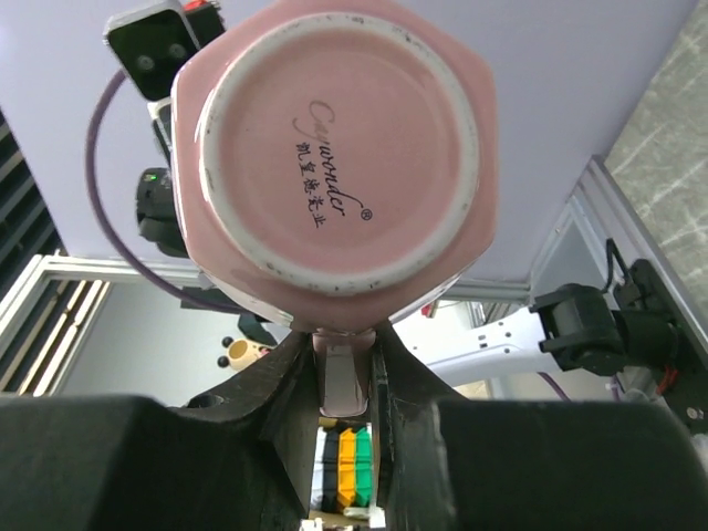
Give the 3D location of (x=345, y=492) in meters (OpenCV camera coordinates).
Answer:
(-0.080, 1.100, 2.067)

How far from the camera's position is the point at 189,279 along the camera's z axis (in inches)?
31.48

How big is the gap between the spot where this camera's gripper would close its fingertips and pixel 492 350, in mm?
369

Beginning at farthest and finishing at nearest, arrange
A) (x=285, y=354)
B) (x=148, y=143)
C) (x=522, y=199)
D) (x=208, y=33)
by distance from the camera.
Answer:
(x=522, y=199), (x=148, y=143), (x=208, y=33), (x=285, y=354)

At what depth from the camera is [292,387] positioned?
82 millimetres

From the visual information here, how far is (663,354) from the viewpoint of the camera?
0.461 m

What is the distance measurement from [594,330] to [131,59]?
0.447 m

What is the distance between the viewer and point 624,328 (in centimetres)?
46.3

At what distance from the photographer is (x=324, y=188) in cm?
8.0

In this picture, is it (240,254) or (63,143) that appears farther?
(63,143)

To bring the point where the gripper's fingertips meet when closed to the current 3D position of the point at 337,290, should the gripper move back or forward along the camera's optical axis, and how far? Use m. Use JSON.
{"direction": "back", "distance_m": 0.068}

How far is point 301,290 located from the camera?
86mm

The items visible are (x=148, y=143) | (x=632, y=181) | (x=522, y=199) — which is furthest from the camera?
(x=522, y=199)

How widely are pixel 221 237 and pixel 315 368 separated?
0.041m

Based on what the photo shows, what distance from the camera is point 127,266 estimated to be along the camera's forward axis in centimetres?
79.2

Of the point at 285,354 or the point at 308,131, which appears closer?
the point at 308,131

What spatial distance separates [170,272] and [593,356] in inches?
27.24

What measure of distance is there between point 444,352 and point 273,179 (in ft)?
1.478

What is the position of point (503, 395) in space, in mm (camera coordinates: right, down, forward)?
(304, 285, 931)

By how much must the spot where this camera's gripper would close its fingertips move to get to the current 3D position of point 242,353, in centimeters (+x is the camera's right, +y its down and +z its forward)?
(-65.5, 48.1, 224.7)

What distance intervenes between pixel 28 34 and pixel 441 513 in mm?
706

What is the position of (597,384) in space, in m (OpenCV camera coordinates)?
(0.332, 0.171, 0.607)

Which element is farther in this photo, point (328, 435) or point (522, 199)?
point (328, 435)

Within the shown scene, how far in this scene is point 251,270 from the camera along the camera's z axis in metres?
0.084

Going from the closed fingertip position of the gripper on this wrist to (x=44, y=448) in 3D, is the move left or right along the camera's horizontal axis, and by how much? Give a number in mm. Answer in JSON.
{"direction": "left", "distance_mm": 18}

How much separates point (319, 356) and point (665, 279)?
52.3 cm

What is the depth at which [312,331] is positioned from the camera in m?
0.101
